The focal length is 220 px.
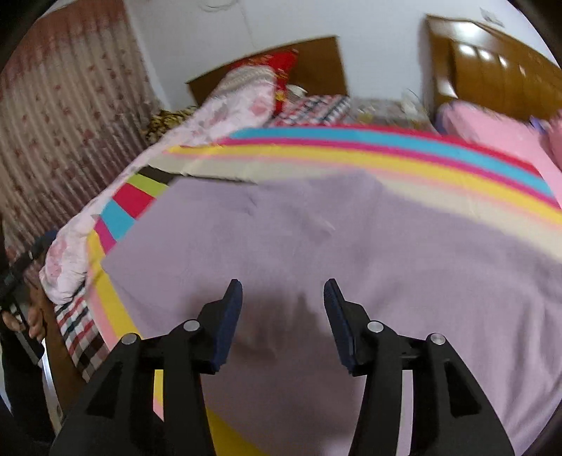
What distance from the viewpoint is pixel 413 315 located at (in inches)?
5.15

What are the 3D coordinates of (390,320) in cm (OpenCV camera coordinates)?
(7.8, 6.4, 13.5)

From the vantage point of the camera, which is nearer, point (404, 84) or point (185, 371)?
point (185, 371)

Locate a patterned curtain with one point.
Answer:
[63,116]

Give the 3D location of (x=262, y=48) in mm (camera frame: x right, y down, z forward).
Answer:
(-156, -1410, 1209)

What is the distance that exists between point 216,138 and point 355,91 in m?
1.02

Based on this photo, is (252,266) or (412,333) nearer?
(412,333)

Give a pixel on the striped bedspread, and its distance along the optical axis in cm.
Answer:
[404,154], 29.1 cm

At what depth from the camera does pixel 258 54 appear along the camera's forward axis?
123.0 centimetres

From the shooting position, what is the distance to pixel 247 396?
0.397ft

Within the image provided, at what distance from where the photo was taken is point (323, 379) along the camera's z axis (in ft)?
0.39

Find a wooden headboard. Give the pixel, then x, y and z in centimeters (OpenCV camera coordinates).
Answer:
[316, 60], at (23.2, -119.0, 113.2)

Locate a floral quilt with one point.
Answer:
(197, 133)

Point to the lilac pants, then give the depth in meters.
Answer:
[316, 228], 0.216 meters

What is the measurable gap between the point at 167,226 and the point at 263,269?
18.4cm

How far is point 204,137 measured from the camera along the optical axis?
1.00m

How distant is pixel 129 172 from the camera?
1.01 meters

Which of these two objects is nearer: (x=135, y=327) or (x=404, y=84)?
(x=135, y=327)

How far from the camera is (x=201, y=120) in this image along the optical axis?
4.326 feet

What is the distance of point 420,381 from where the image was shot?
0.163 feet

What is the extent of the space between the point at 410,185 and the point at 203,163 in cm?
41.7

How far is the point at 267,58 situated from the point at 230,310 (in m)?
1.64
